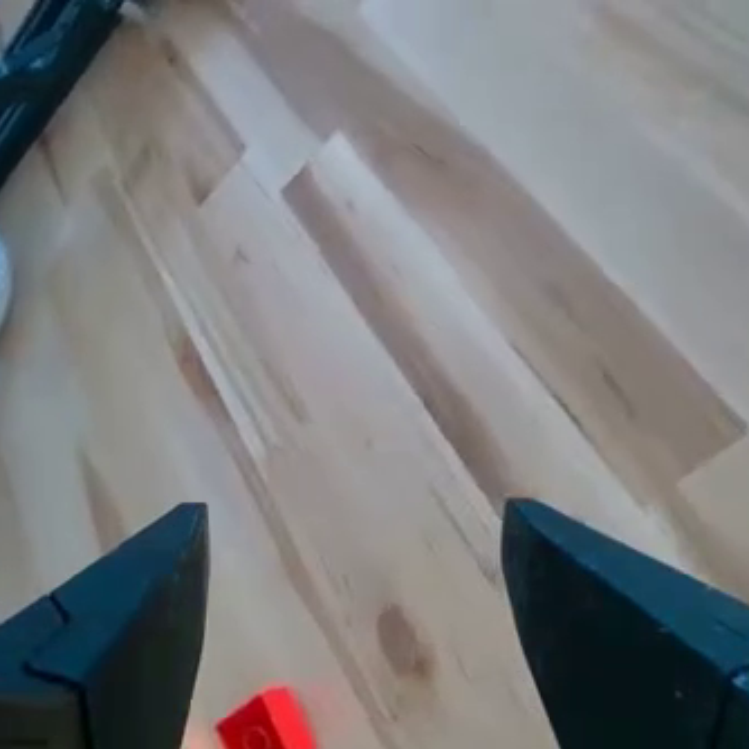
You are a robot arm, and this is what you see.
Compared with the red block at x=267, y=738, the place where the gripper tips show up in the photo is higher.
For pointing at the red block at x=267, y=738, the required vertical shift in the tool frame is down.
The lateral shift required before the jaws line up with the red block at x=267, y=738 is 0.022 m left.
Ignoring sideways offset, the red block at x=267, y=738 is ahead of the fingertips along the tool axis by 0.140 m.
